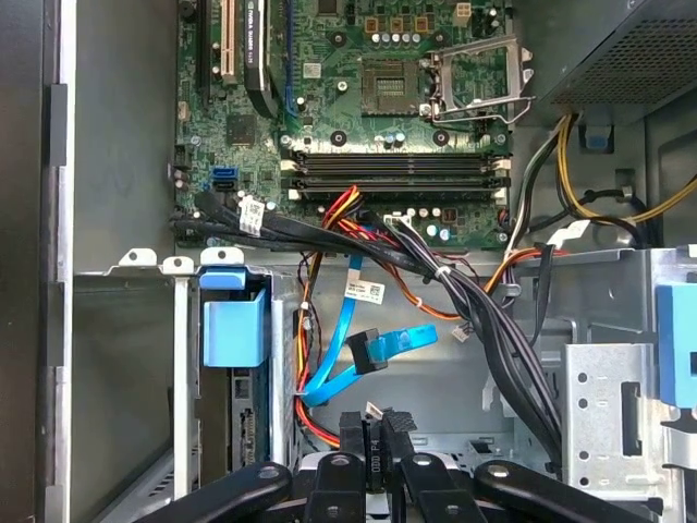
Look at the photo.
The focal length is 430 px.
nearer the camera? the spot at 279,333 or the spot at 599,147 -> the spot at 279,333
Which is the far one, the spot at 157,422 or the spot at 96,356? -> the spot at 157,422
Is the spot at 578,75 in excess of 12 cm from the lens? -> yes
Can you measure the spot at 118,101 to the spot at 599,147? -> roughly 33 cm
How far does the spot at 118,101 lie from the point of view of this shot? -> roughly 23 cm
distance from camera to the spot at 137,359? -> roughly 26 cm
